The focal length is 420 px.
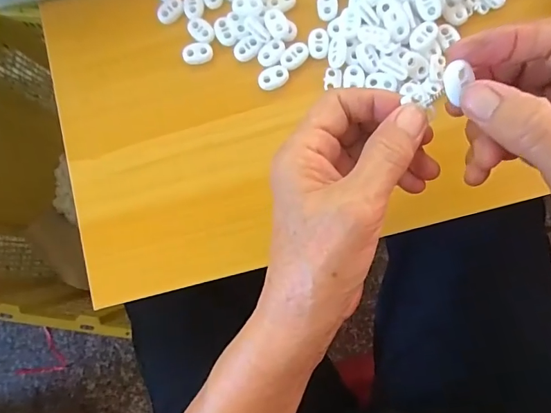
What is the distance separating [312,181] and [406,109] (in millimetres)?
60

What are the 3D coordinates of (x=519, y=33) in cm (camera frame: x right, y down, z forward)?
(10.9, -7.7, 18.8)

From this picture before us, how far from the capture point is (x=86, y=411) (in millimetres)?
811

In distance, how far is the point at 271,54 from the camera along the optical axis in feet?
1.024

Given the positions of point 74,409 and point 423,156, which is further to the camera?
point 74,409

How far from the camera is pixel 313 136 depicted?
21.2cm

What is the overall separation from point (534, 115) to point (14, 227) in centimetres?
77.6

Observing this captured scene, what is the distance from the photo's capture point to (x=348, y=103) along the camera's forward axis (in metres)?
0.218

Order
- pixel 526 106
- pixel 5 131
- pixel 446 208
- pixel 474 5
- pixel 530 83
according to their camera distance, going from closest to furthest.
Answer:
pixel 526 106, pixel 530 83, pixel 446 208, pixel 474 5, pixel 5 131

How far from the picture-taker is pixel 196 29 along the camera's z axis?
319 mm

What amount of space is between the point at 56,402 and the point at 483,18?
923 mm

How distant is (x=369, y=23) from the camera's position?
0.301m

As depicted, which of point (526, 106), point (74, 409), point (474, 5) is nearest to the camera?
point (526, 106)

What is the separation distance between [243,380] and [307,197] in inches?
3.82

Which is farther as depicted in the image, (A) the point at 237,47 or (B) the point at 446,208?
(A) the point at 237,47

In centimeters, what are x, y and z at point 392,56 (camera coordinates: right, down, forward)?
(8.4, -10.8, 30.3)

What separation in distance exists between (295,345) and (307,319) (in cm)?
1.5

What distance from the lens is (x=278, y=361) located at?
20.4 centimetres

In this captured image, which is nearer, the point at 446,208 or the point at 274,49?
the point at 446,208

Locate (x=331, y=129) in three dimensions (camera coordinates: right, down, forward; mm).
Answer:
(29, -40, 217)

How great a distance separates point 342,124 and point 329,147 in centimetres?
1.5

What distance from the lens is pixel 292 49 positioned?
312 millimetres

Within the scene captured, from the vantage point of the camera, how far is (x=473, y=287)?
1.155 ft
